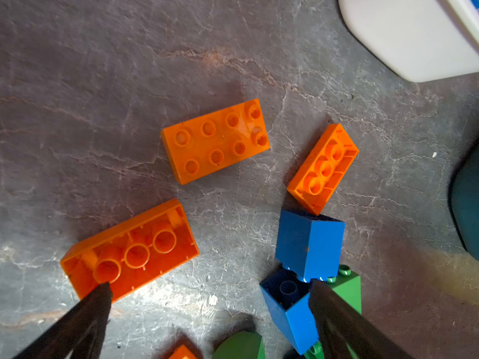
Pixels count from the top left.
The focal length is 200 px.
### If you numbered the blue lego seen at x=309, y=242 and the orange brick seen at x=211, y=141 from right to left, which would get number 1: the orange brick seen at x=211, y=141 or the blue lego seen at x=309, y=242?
the blue lego

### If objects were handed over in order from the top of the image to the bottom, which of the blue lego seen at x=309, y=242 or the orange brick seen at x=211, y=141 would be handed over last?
the blue lego

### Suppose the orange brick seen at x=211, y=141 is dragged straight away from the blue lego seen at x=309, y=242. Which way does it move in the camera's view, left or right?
left

